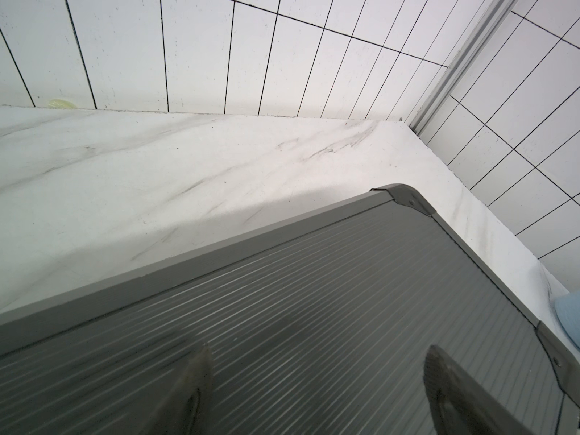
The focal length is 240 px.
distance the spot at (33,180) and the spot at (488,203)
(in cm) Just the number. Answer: 74.1
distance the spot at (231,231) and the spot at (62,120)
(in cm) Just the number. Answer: 21.0
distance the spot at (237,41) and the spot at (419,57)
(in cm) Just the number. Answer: 38.2
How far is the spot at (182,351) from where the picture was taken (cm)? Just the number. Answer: 13.1
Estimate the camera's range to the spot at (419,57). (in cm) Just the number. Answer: 48.3
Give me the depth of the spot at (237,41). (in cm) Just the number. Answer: 32.5
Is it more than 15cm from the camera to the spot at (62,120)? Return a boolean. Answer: true
